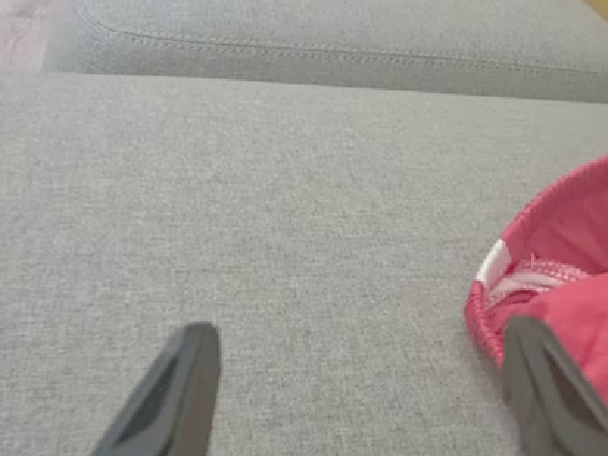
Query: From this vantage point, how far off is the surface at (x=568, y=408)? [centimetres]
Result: about 8.7 centimetres
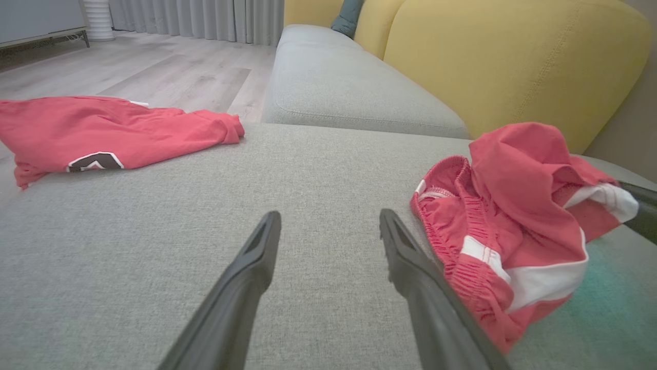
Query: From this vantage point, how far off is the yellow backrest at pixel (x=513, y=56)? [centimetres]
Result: about 60.6 centimetres
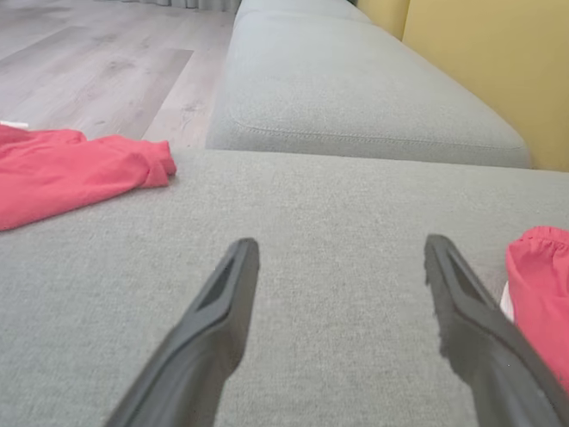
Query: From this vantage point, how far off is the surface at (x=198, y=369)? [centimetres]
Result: about 7.4 centimetres
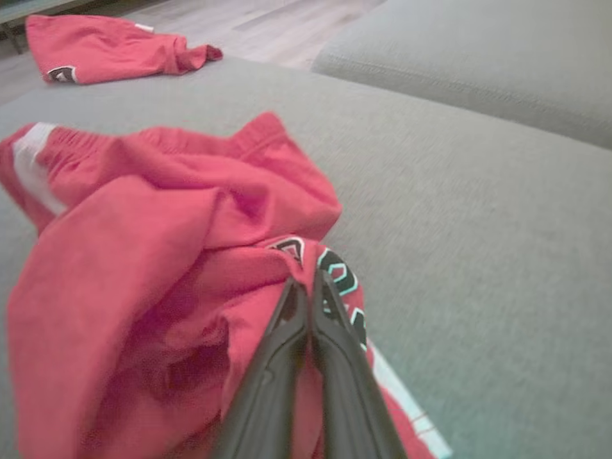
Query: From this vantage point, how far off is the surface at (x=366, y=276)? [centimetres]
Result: about 18.5 centimetres
